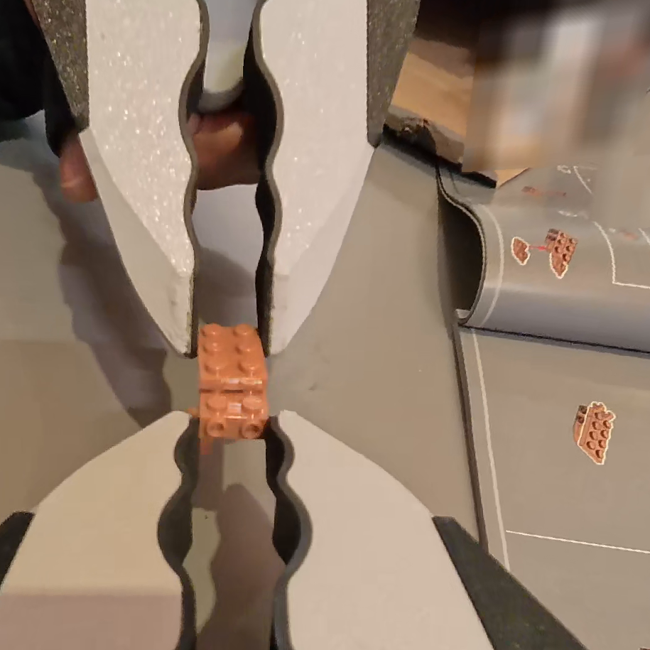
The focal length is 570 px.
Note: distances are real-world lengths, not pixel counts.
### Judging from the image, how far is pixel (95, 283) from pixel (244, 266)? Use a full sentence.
In the real scene, pixel (95, 283) and pixel (244, 266) are separated by 6.5 centimeters, point to point.

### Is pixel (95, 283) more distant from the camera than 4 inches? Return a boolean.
true

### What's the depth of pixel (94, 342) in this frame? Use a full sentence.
In this image, the depth of pixel (94, 342) is roughly 21.5 centimeters.

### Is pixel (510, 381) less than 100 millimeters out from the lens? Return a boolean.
false

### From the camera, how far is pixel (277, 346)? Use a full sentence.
In this image, the depth of pixel (277, 346) is roughly 14.7 centimeters.

